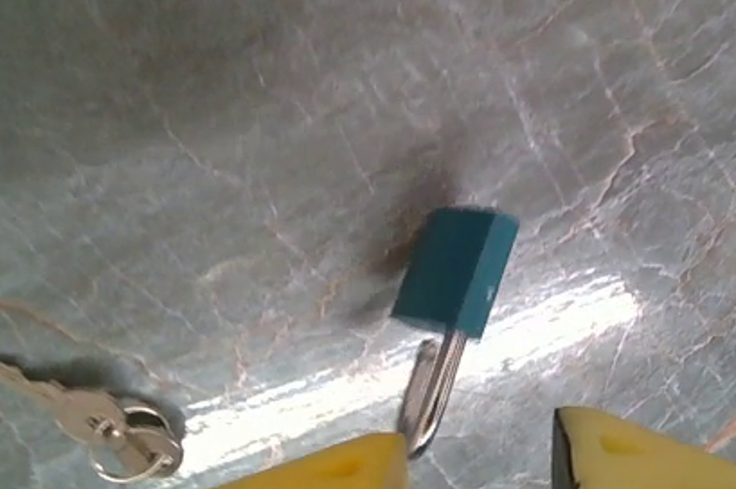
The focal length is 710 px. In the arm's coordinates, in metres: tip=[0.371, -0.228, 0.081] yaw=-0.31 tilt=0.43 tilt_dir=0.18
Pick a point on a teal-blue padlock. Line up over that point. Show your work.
Teal-blue padlock: at (454, 274)
Going straight down, the gripper lands at: (364, 278)
Gap right in the image ≈ 0.014 m
Gap up in the image ≈ 0.006 m
Image right, in the arm's axes = (cos(yaw), sin(yaw)) = (cos(-0.31), sin(-0.31)) = (0.952, -0.305)
Image up, in the arm's axes = (-sin(yaw), cos(yaw)) = (0.305, 0.952)
Move = gap right × image right + gap up × image up = 0.014 × (0.952, -0.305) + 0.006 × (0.305, 0.952) = (0.015, 0.001) m
Goal = tip + move = (0.371, -0.228) + (0.015, 0.001) = (0.386, -0.227) m
Distance to move = √(0.015² + 0.001²) = 0.015 m
Lined up before moving (within 0.02 m)? 0.015 < 0.02, so yes
